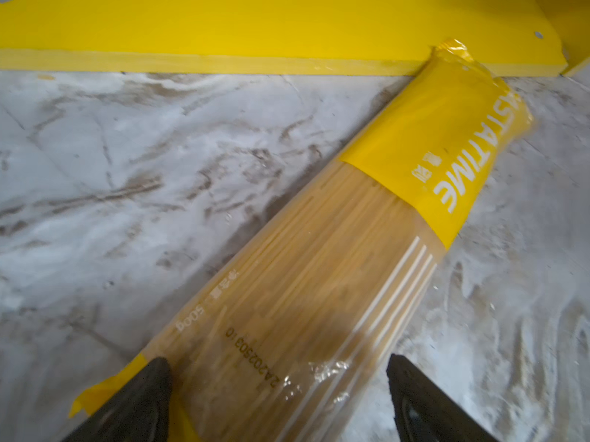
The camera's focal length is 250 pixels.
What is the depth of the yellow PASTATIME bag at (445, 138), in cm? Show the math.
True size: about 7.3 cm
Edge pixels: (396, 97), (488, 174)
Size in the image = sqrt((488 - 396)^2 + (174 - 97)^2) = 120 px
Depth = focal length * true size / size in the image = 250 * 7.3 / 120 = 15.2 cm
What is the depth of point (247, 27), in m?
0.169
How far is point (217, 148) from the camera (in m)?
0.149
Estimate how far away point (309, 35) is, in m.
0.179
